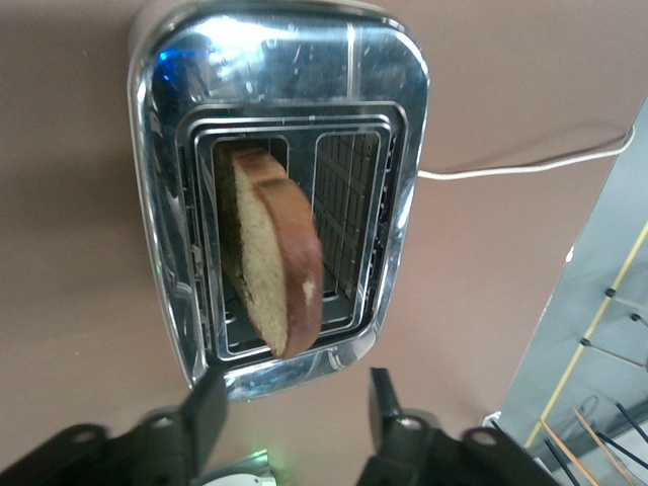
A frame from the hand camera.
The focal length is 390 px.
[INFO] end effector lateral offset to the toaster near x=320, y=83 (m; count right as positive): +0.008
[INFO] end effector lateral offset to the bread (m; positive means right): -0.015
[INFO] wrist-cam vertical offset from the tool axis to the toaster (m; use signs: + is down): -0.132
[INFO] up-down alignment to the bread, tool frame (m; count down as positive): -0.055
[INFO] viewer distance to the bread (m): 0.187
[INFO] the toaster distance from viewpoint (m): 0.182
